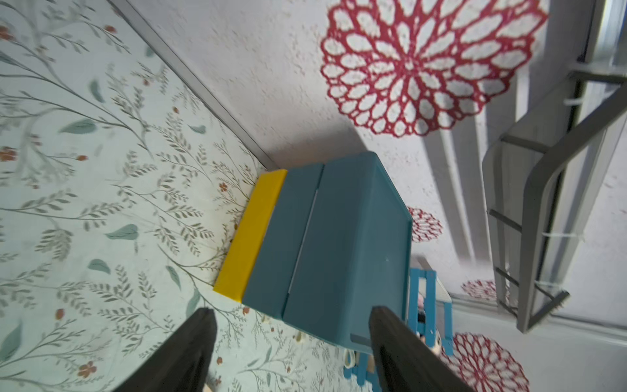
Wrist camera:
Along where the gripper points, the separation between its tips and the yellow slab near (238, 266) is 17.6 centimeters.
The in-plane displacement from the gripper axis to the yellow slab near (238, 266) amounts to 8.6 centimeters to the left and 14.1 centimeters down.
